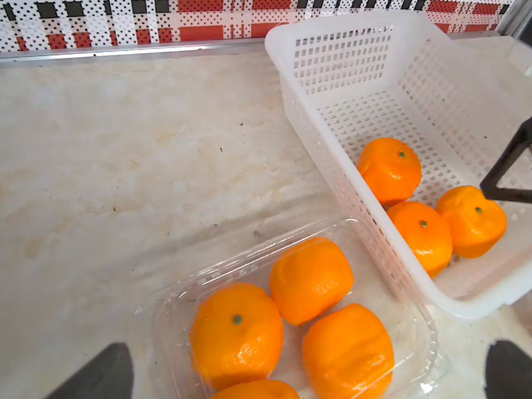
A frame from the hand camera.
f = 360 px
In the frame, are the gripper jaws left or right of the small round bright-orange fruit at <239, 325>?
right
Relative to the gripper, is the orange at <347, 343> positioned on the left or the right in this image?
right
